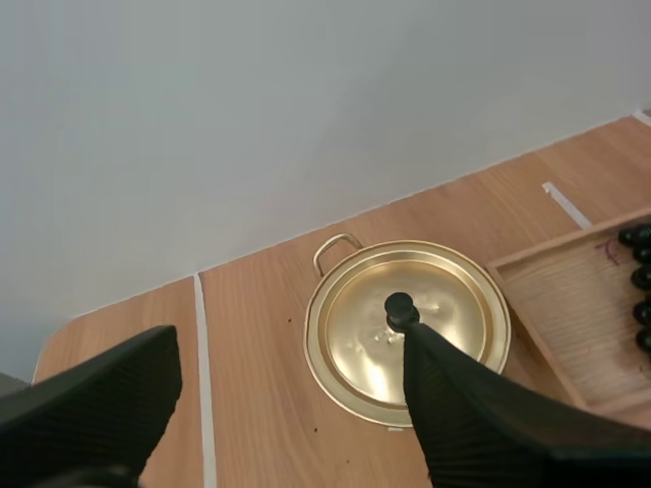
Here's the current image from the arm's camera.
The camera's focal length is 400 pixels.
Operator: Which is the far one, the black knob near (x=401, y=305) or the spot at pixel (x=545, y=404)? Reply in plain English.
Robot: Between the black knob near (x=401, y=305) and the spot at pixel (x=545, y=404), the more distant from the lens is the black knob near (x=401, y=305).
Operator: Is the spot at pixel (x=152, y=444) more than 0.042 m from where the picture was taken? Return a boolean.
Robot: True
